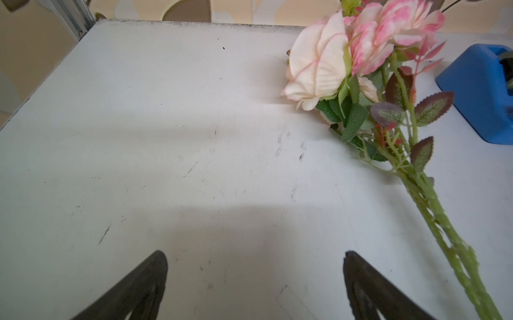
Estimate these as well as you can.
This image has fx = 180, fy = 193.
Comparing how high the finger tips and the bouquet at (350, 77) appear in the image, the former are lower.
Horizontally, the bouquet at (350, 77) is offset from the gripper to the right.
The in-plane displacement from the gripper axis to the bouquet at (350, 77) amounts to 8.9 centimeters right and 7.7 centimeters up.
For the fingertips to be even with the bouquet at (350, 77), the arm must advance 12.1 centimeters.
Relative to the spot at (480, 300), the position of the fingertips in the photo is higher.
